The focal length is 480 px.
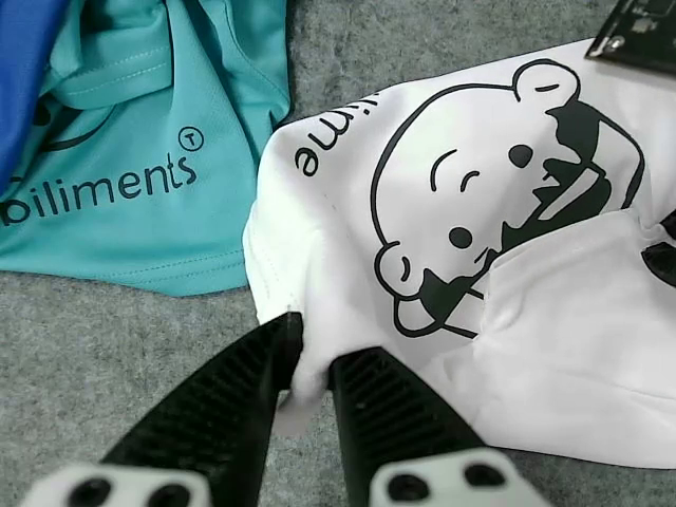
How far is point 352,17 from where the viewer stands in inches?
9.77

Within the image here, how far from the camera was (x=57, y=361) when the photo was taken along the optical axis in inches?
9.61

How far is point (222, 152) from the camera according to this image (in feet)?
0.77

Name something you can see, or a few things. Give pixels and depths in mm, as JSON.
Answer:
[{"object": "white shirt", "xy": [549, 349], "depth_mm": 232}, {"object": "teal shirt", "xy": [137, 137], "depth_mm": 237}]

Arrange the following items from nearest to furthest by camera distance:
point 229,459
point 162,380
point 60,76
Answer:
point 229,459, point 60,76, point 162,380

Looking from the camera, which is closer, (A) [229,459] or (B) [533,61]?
(A) [229,459]

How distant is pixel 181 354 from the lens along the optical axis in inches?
9.42

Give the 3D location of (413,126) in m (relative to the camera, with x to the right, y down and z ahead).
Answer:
(0.040, -0.055, 0.219)

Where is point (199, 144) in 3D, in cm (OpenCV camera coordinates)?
(-6.0, -4.9, 23.1)

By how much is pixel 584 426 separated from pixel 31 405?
273 millimetres

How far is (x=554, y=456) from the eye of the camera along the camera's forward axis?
234 millimetres

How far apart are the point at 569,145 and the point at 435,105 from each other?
0.07m

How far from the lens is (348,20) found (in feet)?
0.81

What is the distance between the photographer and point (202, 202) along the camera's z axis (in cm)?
24.2

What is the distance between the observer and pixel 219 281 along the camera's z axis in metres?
0.24

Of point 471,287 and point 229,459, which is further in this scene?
point 471,287

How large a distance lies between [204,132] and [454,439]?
18.7 cm

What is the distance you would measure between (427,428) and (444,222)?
14.6cm
